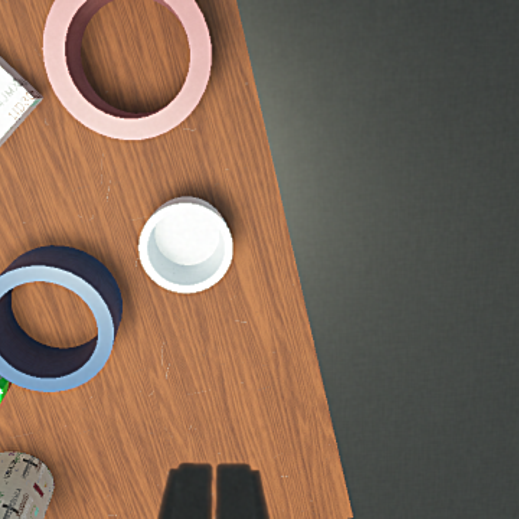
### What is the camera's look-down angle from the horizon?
71 degrees

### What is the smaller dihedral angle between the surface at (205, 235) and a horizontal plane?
0 degrees

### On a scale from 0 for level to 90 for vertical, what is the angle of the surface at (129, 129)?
0 degrees

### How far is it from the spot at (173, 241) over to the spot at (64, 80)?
0.14 m

